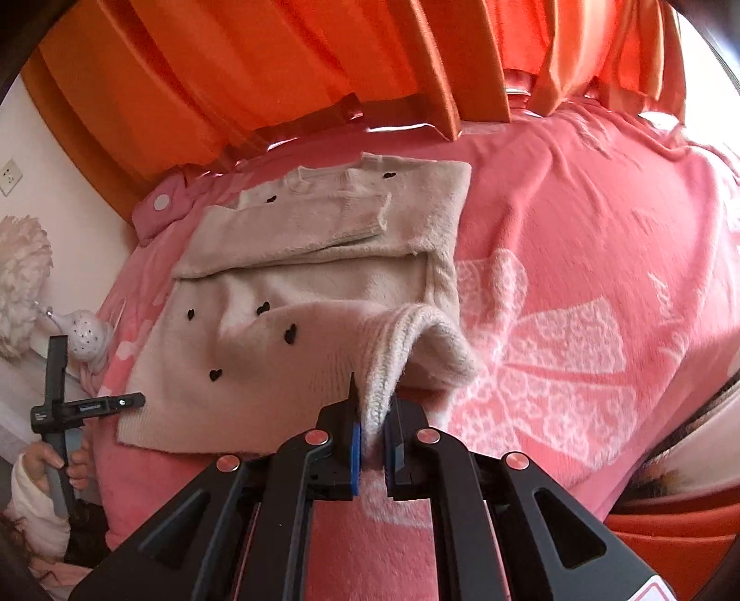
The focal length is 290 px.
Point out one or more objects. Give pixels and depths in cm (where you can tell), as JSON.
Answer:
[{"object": "chest", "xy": [347, 279], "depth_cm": 25.3}, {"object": "snap", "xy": [160, 208], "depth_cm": 57.6}, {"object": "ribbed hem", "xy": [389, 369]}, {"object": "white lamp", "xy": [85, 333]}]

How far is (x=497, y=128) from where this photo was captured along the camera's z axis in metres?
0.412

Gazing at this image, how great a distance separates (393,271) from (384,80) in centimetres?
41.1

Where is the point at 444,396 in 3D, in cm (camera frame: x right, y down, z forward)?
(4.9, 6.1, 17.7)

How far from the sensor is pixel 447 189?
288 millimetres

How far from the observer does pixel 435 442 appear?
0.072 meters

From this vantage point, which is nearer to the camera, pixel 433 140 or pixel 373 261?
pixel 373 261

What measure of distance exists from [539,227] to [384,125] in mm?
394

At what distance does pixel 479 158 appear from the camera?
0.386 meters

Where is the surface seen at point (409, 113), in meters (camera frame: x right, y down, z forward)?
(0.079, -0.380, 0.467)

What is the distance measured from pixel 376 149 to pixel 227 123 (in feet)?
1.215

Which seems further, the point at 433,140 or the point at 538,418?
the point at 433,140

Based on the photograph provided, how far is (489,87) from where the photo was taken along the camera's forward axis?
1.183ft

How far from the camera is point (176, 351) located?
0.265m

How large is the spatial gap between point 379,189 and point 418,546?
1.145ft

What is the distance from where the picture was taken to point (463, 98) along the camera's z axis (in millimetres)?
402

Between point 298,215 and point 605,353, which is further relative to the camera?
point 298,215

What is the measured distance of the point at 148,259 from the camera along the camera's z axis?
1.805 ft
